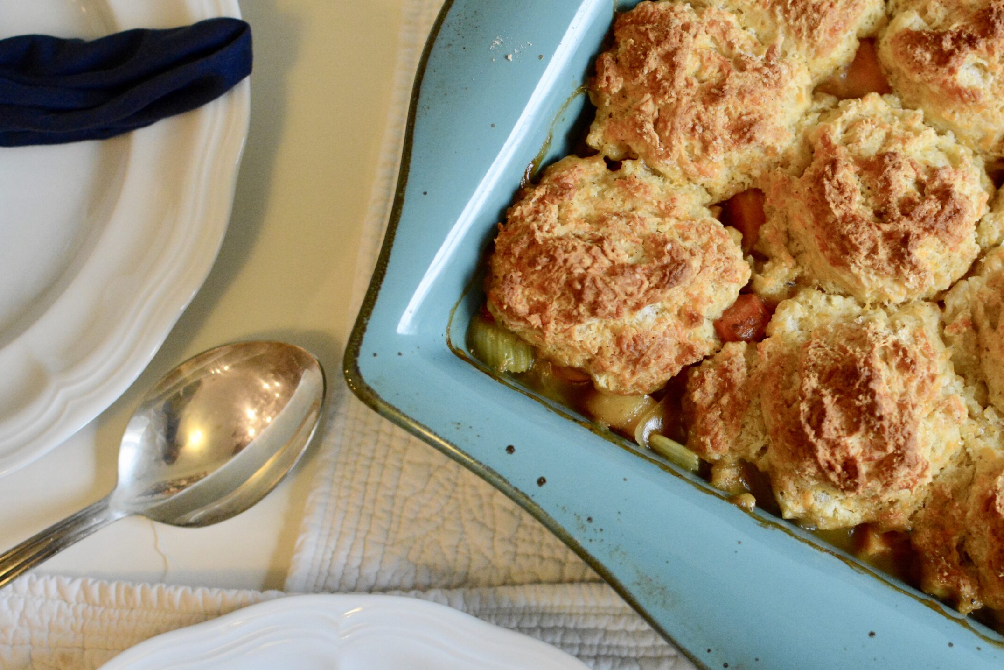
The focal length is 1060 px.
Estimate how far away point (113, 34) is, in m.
0.389
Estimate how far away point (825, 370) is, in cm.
31.3
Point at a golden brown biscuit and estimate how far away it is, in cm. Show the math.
Location: (613, 272)
Opposite edges: (499, 236), (728, 306)
Apparent size = √((728 - 499)² + (306 - 236)²) = 239 px
Real size ≈ 7.3 cm
Distance from the camera = focal length × real size / apparent size = 1060 × 7.3 / 239 = 32.4 cm
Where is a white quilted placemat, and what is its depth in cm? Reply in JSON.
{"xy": [386, 465], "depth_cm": 37.9}
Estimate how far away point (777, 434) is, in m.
0.317
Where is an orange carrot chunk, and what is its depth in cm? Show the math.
Location: (857, 76)
Opposite edges: (825, 93), (877, 62)
Apparent size = √((877 - 825)² + (93 - 62)²) = 61 px
Real size ≈ 2.0 cm
Distance from the camera = focal length × real size / apparent size = 1060 × 2.0 / 61 = 34.8 cm
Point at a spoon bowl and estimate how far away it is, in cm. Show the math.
Location: (218, 432)
Opposite edges: (122, 509), (314, 358)
Apparent size = √((314 - 122)² + (509 - 358)²) = 244 px
Real size ≈ 8.6 cm
Distance from the camera = focal length × real size / apparent size = 1060 × 8.6 / 244 = 37.4 cm
